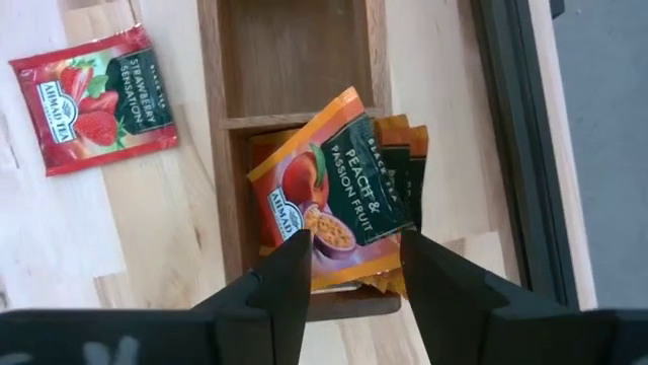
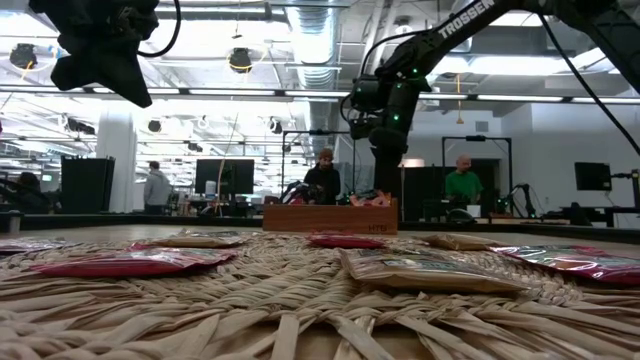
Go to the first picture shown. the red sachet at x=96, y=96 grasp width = 74 millimetres
